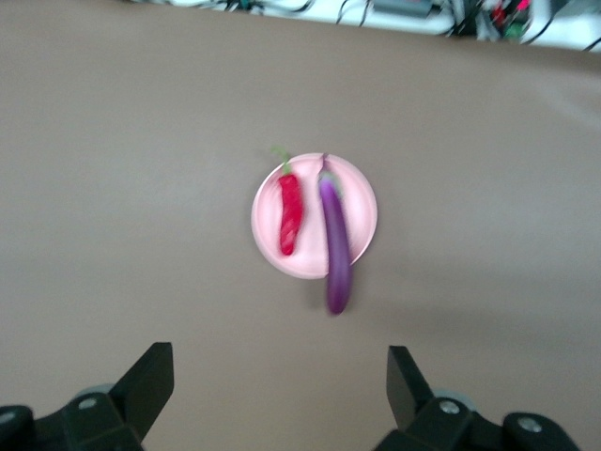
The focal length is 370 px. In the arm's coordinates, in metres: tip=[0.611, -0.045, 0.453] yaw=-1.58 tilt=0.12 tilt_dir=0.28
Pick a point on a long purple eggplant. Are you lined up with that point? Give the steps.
Long purple eggplant: pixel (339, 249)
Going straight down, the gripper lands at: (307, 275)
Gap right in the picture ≈ 0.050 m
Gap up in the picture ≈ 0.042 m
Picture right, in the arm's axes = (cos(yaw), sin(yaw)) = (cos(-1.58), sin(-1.58)) = (-0.009, -1.000)
Picture up, in the arm's axes = (-sin(yaw), cos(yaw)) = (1.000, -0.009)
Move = gap right * picture right + gap up * picture up = 0.050 * (-0.009, -1.000) + 0.042 * (1.000, -0.009) = (0.042, -0.050) m
Target = tip + move = (0.611, -0.045) + (0.042, -0.050) = (0.653, -0.095) m
Length of the move = sqrt(0.042^2 + (-0.050)^2) = 0.065 m
Lined up (within 0.02 m)? 0.065 >= 0.02, so no
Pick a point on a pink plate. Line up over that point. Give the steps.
Pink plate: pixel (307, 263)
Going straight down, the gripper lands at: (307, 275)
Gap right in the picture ≈ 0.000 m
Gap up in the picture ≈ 0.019 m
Picture right, in the arm's axes = (cos(yaw), sin(yaw)) = (cos(-1.58), sin(-1.58)) = (-0.009, -1.000)
Picture up, in the arm's axes = (-sin(yaw), cos(yaw)) = (1.000, -0.009)
Move = gap right * picture right + gap up * picture up = 0.000 * (-0.009, -1.000) + 0.019 * (1.000, -0.009) = (0.019, 0.000) m
Target = tip + move = (0.611, -0.045) + (0.019, 0.000) = (0.630, -0.045) m
Length of the move = sqrt(0.019^2 + 0.000^2) = 0.019 m
Lined up already (within 0.02 m)? 0.019 < 0.02, so yes
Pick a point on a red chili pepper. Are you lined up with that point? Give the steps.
Red chili pepper: pixel (293, 209)
Going straight down, the gripper lands at: (307, 275)
Gap right in the picture ≈ -0.019 m
Gap up in the picture ≈ 0.107 m
Picture right, in the arm's axes = (cos(yaw), sin(yaw)) = (cos(-1.58), sin(-1.58)) = (-0.009, -1.000)
Picture up, in the arm's axes = (-sin(yaw), cos(yaw)) = (1.000, -0.009)
Move = gap right * picture right + gap up * picture up = -0.019 * (-0.009, -1.000) + 0.107 * (1.000, -0.009) = (0.107, 0.018) m
Target = tip + move = (0.611, -0.045) + (0.107, 0.018) = (0.718, -0.027) m
Length of the move = sqrt(0.107^2 + 0.018^2) = 0.109 m
Lined up (within 0.02 m)? 0.109 >= 0.02, so no
